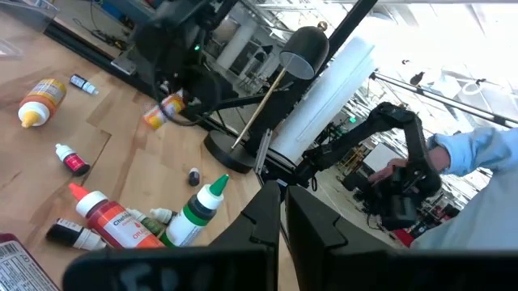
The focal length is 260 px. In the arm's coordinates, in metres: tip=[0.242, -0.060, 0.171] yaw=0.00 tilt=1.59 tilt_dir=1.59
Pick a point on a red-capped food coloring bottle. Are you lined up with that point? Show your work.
Red-capped food coloring bottle: at (76, 165)
Where the gripper would land, going straight down: below the image
Offset right in the image ≈ -0.121 m
Offset up in the image ≈ 0.130 m
Image right, in the arm's axes = (cos(yaw), sin(yaw)) = (cos(0.00), sin(0.00)) = (1.000, 0.000)
Image up, in the arm's axes = (-sin(yaw), cos(yaw)) = (0.000, 1.000)
Move = offset right × image right + offset up × image up = -0.121 × (1.000, 0.000) + 0.130 × (0.000, 1.000) = (-0.121, 0.130) m
New position = tip + move = (0.242, -0.060) + (-0.121, 0.130) = (0.121, 0.070) m
Distance to move = √((-0.121)² + 0.130²) = 0.178 m
Lined up (within 0.02 m)? 0.178 ≥ 0.02, so no
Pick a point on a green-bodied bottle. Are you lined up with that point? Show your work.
Green-bodied bottle: at (197, 213)
Where the gripper would land, going straight down: below the image
Offset right in the image ≈ -0.007 m
Offset up in the image ≈ 0.102 m
Image right, in the arm's axes = (cos(yaw), sin(yaw)) = (cos(0.00), sin(0.00)) = (1.000, 0.000)
Image up, in the arm's axes = (-sin(yaw), cos(yaw)) = (0.000, 1.000)
Move = offset right × image right + offset up × image up = -0.007 × (1.000, 0.000) + 0.102 × (0.000, 1.000) = (-0.007, 0.102) m
New position = tip + move = (0.242, -0.060) + (-0.007, 0.102) = (0.235, 0.042) m
Distance to move = √((-0.007)² + 0.102²) = 0.102 m
Lined up (within 0.02 m)? 0.102 ≥ 0.02, so no
